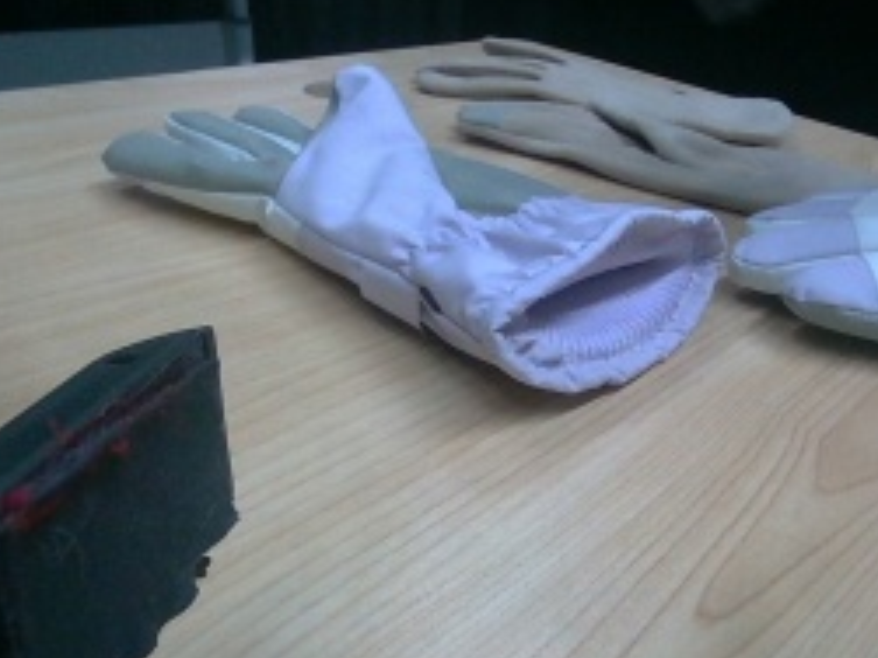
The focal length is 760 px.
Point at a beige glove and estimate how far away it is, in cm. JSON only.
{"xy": [526, 71], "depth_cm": 50.6}
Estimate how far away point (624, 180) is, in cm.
38.6
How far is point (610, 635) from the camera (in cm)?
15.4
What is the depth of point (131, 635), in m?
0.070
